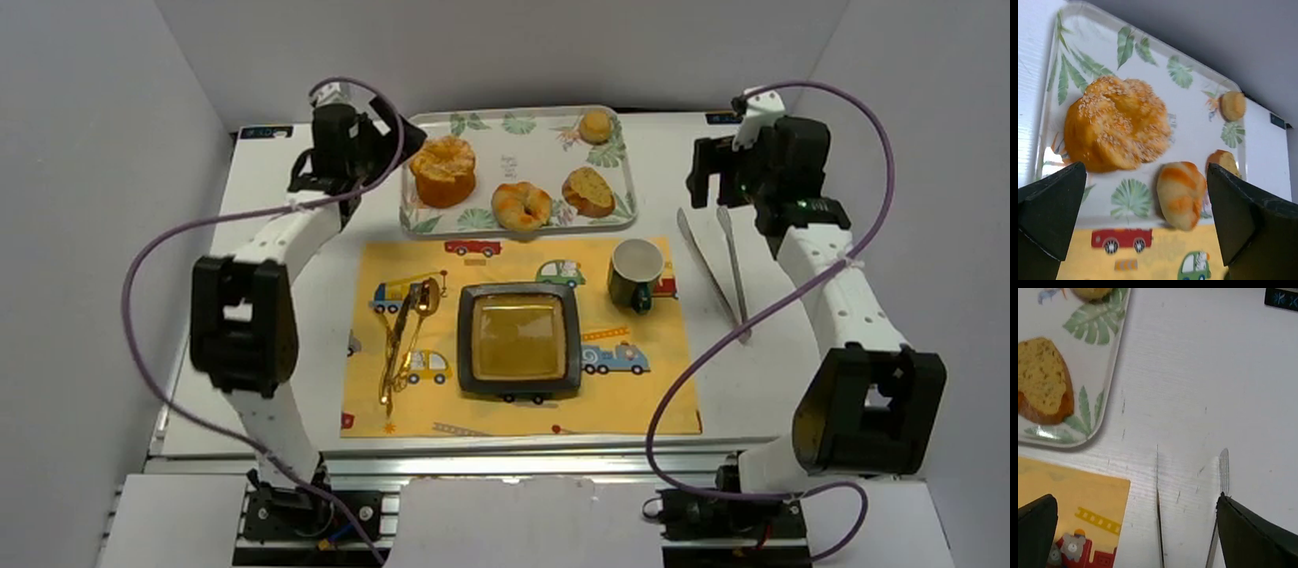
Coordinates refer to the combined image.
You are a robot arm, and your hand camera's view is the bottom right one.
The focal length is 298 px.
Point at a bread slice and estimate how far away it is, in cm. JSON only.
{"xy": [1041, 379], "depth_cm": 35.4}
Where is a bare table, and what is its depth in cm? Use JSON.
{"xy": [1246, 397], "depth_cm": 39.1}
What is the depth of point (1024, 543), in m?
0.112
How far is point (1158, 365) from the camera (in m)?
0.394
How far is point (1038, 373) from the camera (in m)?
0.356
